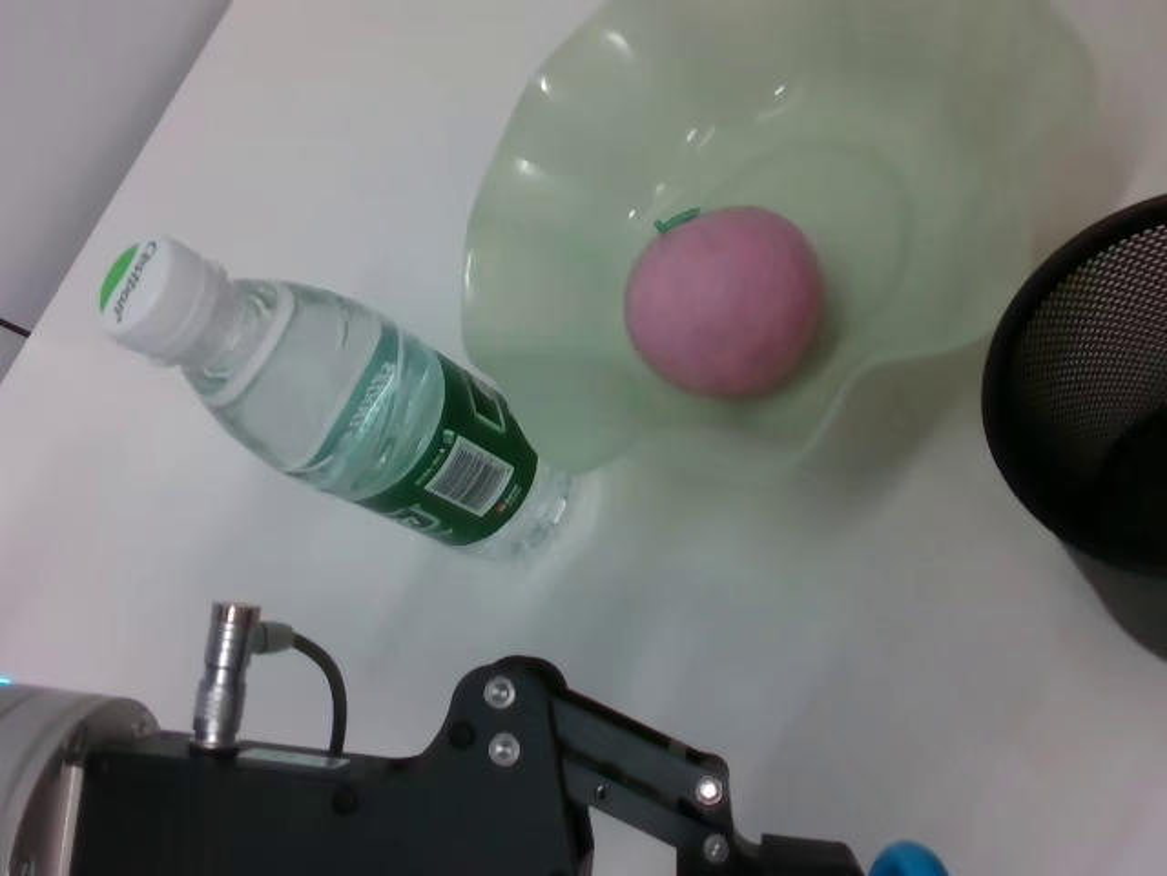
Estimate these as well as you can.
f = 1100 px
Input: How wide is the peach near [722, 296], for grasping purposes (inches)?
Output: 2.6
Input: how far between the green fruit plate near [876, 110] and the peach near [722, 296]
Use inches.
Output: 4.3
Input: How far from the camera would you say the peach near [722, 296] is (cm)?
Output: 34.6
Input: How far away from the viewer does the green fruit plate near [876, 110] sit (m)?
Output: 0.399
